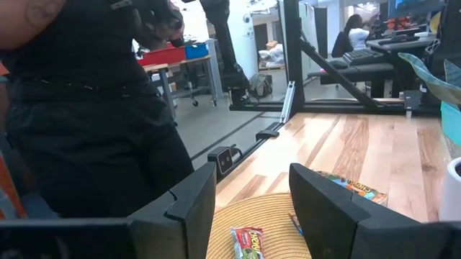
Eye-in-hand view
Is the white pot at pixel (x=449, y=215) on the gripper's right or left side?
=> Right, judging by the image.
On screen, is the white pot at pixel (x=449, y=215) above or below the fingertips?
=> The white pot at pixel (x=449, y=215) appears below the fingertips in the picture.
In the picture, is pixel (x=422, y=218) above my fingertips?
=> No.
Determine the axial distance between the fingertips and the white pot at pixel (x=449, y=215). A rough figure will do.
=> 13 cm ahead.
